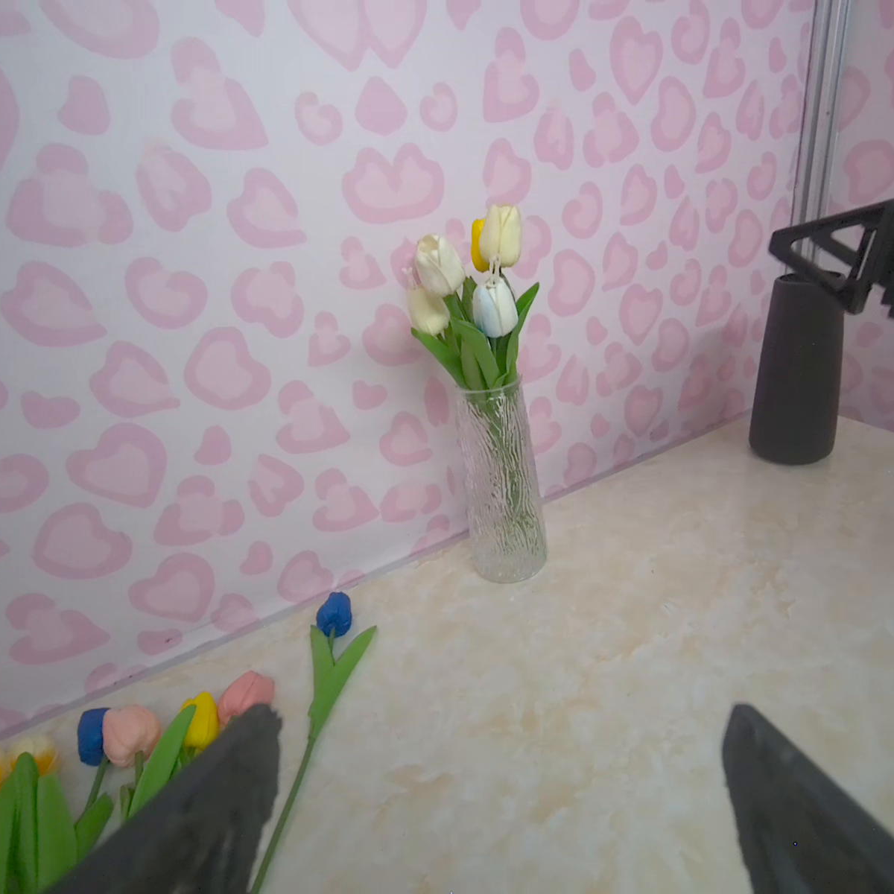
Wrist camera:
Jaw opening for the vase at pixel (492,420)? Round it. Reply in plain English. -> Probably around 3 inches.
Which has the lower depth value, the black cylinder or the broad leaf at pixel (163,758)? Reply in plain English. -> I'd say the broad leaf.
how far is it the black cylinder at pixel (799,370) to the vase at pixel (492,420)
Round it. Reply in plain English. -> Roughly 16 inches.
What size is the vase at pixel (492,420) along its longest edge? Round it. Reply in plain English. -> It's 8 inches long.
The vase at pixel (492,420) — depth? Round it. Reply in plain English. -> Roughly 18 inches from the viewpoint.
